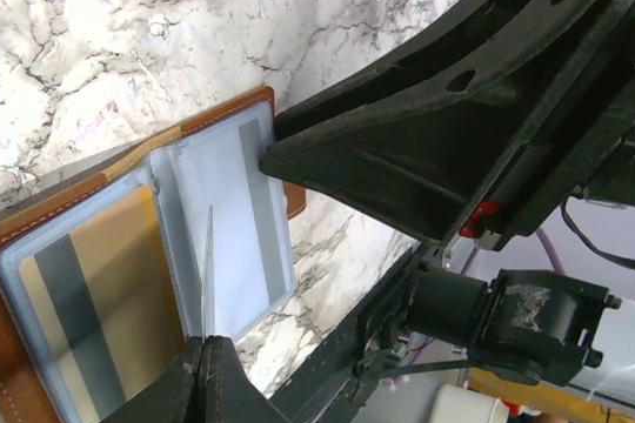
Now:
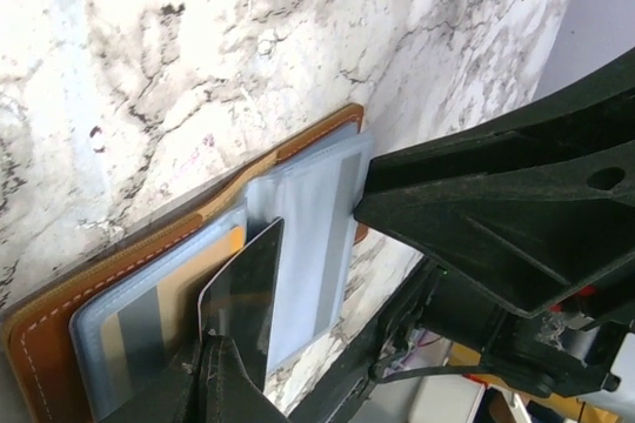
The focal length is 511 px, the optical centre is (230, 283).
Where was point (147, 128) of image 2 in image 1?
[45, 88]
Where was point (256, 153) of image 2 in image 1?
[167, 124]
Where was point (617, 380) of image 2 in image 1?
[599, 354]
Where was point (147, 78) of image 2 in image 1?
[39, 45]
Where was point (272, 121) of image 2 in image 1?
[178, 96]
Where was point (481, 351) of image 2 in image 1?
[466, 346]
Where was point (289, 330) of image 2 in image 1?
[230, 297]
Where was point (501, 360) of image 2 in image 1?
[486, 350]
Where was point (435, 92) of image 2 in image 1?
hidden
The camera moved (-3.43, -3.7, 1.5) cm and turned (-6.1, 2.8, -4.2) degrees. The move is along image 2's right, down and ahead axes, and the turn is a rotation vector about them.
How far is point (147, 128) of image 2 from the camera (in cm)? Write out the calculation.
Match in image 1: (45, 88)
Lens distortion: small
Corrected for the turn = (45, 88) rotated by (6.1, -2.8, 4.2) degrees = (24, 3)
Parallax in y = 3 - 128 = -125 px
Pixels from centre = 3 - 283 = -280 px
Depth = (focal length × move down - pixels from centre × move ahead) / parallax = (511 × (-3.7) - (-280) × 1.5) / (-125) = (-1890.7 - (-420)) / (-125) = -1470.7 / (-125) = 11.8 cm
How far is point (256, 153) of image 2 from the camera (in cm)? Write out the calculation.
Match in image 1: (167, 124)
Lens distortion: small
Corrected for the turn = (167, 124) rotated by (6.1, -2.8, 4.2) degrees = (153, 55)
Parallax in x = 153 - 256 = -103 px
Pixels from centre = 153 - 230 = -77 px
Depth = (focal length × move right - pixels from centre × move ahead) / parallax = (511 × (-3.43) - (-77) × 1.5) / (-103) = (-1752.73 - (-115.5)) / (-103) = -1637.23 / (-103) = 15.9 cm
